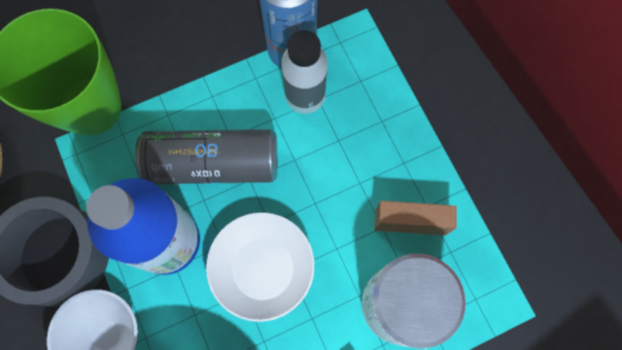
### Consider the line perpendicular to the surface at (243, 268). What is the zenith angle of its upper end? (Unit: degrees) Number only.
0

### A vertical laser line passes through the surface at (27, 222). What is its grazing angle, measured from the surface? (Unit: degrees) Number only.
0

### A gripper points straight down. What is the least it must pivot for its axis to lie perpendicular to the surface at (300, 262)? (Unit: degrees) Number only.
55

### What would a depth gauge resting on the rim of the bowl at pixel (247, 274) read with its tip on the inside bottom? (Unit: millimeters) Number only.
29

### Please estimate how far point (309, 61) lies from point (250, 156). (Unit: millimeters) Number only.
106

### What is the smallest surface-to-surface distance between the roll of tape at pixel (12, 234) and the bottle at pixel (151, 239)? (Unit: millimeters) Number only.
23

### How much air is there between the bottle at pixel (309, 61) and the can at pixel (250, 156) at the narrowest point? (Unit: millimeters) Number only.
38

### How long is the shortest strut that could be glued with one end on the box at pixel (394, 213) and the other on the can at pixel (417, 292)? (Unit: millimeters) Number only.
34

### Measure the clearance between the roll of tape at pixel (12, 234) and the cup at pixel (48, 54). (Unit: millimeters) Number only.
66

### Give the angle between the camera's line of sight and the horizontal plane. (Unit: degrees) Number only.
75

